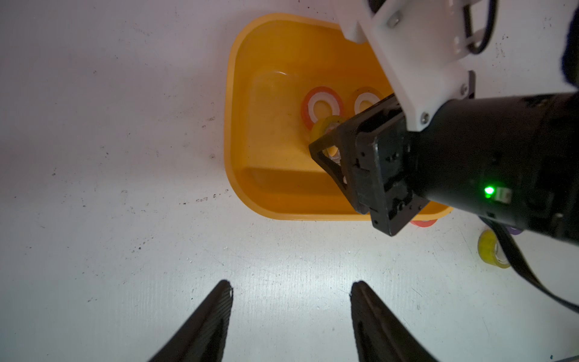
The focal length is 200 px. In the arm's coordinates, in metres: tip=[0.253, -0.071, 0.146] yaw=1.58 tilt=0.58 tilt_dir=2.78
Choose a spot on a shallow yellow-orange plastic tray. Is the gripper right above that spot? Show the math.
Shallow yellow-orange plastic tray: pixel (292, 53)
Going straight down, the gripper lands at: (263, 234)
Offset right in the picture ≈ 0.029 m
Offset up in the picture ≈ 0.181 m
Picture right, in the arm's axes = (cos(yaw), sin(yaw)) = (cos(1.58), sin(1.58)) = (-0.009, 1.000)
Picture up, in the arm's axes = (-sin(yaw), cos(yaw)) = (-1.000, -0.009)
Move = offset right × picture right + offset up × picture up = 0.029 × (-0.009, 1.000) + 0.181 × (-1.000, -0.009) = (-0.181, 0.027) m
Goal = tip + move = (0.253, -0.071) + (-0.181, 0.027) = (0.072, -0.044) m
Distance to move = √((-0.181)² + 0.027²) = 0.183 m
Lined up (within 0.02 m)? 0.183 ≥ 0.02, so no
